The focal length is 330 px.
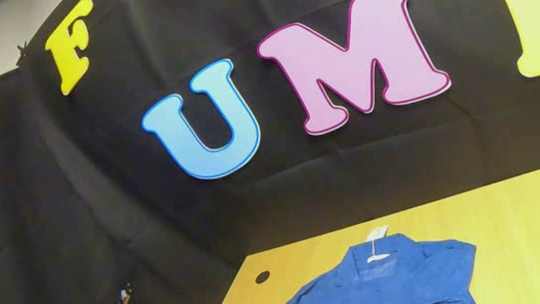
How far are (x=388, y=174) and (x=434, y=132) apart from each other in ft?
0.575

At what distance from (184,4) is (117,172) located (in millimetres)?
622

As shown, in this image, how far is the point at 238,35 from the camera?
2.318ft

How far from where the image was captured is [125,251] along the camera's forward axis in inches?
40.43

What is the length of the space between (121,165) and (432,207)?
3.174 ft

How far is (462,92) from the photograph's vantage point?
1.991 ft

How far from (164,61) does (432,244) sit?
2.748 ft

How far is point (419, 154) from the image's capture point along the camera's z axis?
713 millimetres

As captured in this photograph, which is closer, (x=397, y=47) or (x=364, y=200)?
(x=397, y=47)

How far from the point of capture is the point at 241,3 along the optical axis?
2.199ft

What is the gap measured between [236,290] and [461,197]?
73.7 cm

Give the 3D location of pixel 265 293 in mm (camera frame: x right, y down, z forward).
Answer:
(-34, 431, 805)

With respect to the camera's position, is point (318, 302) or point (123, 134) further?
point (123, 134)

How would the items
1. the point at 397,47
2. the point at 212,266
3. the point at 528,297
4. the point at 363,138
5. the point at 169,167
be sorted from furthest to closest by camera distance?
the point at 212,266 → the point at 169,167 → the point at 363,138 → the point at 397,47 → the point at 528,297

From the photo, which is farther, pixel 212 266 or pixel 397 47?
pixel 212 266

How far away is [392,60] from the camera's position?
2.070 ft

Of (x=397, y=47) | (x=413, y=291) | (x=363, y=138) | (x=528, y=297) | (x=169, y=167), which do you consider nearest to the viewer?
(x=528, y=297)

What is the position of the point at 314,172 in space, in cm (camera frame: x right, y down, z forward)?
(11.5, 6.2, 82.5)

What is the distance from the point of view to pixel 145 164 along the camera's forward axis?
951 millimetres

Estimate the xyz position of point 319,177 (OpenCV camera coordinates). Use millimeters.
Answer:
(129, 77, 828)

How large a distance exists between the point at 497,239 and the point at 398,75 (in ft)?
1.497

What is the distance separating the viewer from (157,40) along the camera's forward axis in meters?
0.767

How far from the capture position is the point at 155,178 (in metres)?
0.966
